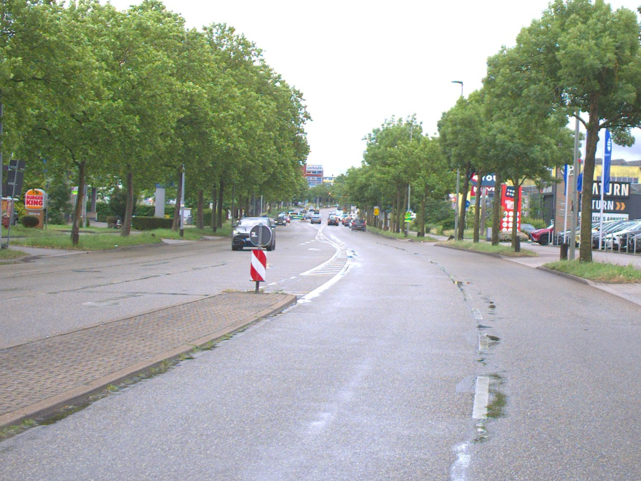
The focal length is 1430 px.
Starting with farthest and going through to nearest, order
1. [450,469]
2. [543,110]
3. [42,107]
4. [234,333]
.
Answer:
[42,107], [543,110], [234,333], [450,469]

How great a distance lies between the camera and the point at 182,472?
8.56 metres

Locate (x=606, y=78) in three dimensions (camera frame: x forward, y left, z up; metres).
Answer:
(41.65, -8.35, 4.71)

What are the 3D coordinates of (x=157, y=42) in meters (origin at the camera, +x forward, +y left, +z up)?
(62.40, 7.07, 8.52)

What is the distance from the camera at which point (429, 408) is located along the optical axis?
1170cm

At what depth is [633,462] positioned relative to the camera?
924 cm

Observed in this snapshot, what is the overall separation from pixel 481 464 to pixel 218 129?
67683 mm

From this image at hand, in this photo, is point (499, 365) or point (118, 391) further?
point (499, 365)

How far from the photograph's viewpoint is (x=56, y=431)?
395 inches

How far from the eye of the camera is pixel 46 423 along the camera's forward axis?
10.2 metres

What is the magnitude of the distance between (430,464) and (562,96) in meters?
32.3

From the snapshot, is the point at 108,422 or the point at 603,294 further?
the point at 603,294

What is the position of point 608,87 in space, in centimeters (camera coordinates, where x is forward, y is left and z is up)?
(4015, -809, 428)

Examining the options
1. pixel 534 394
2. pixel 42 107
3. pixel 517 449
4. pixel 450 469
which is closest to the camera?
pixel 450 469

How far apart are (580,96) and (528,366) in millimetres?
25637

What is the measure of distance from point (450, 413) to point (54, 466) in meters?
3.81

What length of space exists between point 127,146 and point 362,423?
190ft

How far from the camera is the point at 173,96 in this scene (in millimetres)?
61655

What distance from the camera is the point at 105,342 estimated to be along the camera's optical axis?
15900mm

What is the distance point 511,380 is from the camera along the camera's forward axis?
13910mm

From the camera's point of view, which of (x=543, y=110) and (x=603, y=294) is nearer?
(x=603, y=294)

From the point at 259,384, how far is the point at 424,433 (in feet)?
10.3

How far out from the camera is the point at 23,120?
5275cm
